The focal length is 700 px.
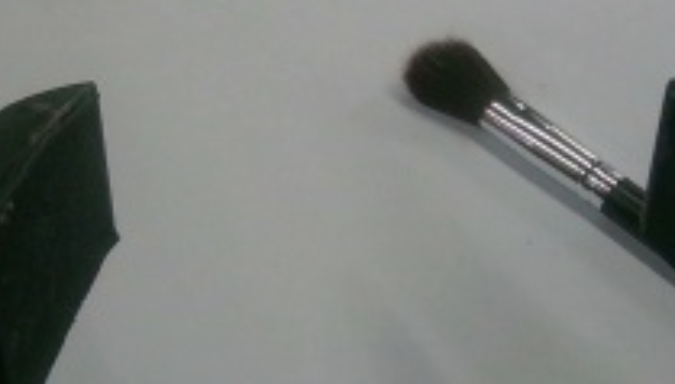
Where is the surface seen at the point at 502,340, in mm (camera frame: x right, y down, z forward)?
(42, 38, 183)

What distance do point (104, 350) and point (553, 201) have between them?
0.14 meters

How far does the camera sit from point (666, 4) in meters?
0.24

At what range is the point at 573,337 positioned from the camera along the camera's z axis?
181 mm

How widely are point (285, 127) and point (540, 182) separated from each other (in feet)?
0.28

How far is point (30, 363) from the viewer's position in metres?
0.08

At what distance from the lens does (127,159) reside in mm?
241

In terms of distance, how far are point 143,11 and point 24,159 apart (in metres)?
0.23

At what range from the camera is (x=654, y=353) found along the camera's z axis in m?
0.17

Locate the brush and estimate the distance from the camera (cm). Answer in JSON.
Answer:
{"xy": [524, 130], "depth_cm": 21.7}

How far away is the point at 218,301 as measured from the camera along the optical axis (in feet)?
0.67

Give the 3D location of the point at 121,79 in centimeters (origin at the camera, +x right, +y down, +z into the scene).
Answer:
(-8.4, -4.4, 26.8)

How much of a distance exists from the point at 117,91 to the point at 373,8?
0.10 m

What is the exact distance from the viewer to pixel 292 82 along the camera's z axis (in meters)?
0.25

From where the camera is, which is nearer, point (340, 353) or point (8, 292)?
point (8, 292)

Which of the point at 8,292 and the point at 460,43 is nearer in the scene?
the point at 8,292

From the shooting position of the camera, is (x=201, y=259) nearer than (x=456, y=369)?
No

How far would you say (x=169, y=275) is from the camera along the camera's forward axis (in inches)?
8.28
